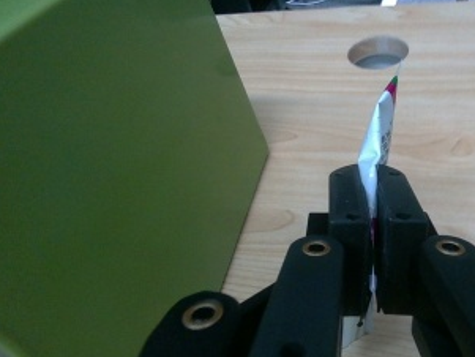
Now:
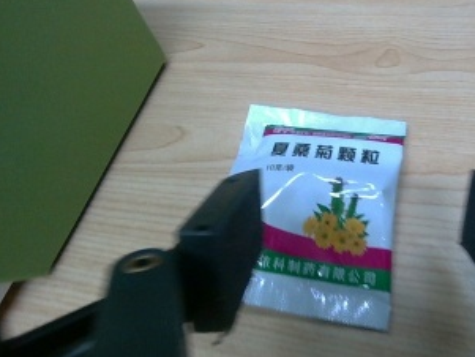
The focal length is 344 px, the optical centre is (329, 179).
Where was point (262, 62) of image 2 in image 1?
[351, 151]
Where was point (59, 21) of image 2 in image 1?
[216, 138]
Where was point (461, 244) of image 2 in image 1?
out of view
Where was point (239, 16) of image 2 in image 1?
[323, 109]
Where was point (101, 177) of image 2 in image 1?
[229, 256]
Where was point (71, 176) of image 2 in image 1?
[216, 258]
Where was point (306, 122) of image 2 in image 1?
hidden
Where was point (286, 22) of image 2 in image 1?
[366, 115]
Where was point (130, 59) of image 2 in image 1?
[249, 155]
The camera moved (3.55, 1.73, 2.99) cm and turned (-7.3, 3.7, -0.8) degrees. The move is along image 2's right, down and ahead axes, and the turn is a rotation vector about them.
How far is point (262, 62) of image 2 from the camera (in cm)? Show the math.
In image 1: (351, 151)
Lens distortion: small
Corrected for the turn = (351, 151) rotated by (7.3, -3.7, 0.8) degrees = (330, 106)
Parallax in x = 330 - 262 = 68 px
Pixels from centre = 330 - 329 = 1 px
Depth = (focal length * move right - pixels from centre * move ahead) / parallax = (344 * 3.55 - 1 * 2.99) / 68 = (1221.2 - 2.99) / 68 = 1218.21 / 68 = 17.9 cm
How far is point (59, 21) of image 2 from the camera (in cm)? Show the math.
In image 1: (216, 138)
Lens distortion: small
Corrected for the turn = (216, 138) rotated by (7.3, -3.7, 0.8) degrees = (189, 89)
Parallax in x = 189 - 59 = 130 px
Pixels from centre = 189 - 329 = -140 px
Depth = (focal length * move right - pixels from centre * move ahead) / parallax = (344 * 3.55 - (-140) * 2.99) / 130 = (1221.2 - (-418.6)) / 130 = 1639.8 / 130 = 12.6 cm
